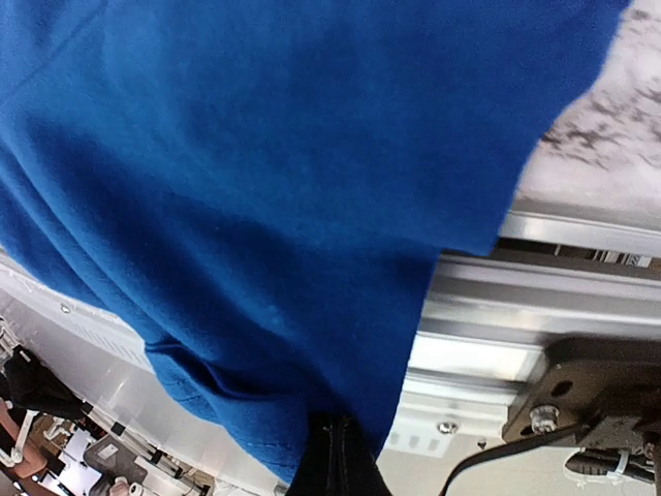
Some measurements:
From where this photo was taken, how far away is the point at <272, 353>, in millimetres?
108 mm.
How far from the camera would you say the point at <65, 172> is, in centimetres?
9.4 cm.
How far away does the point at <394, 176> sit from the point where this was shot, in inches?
2.6 in.
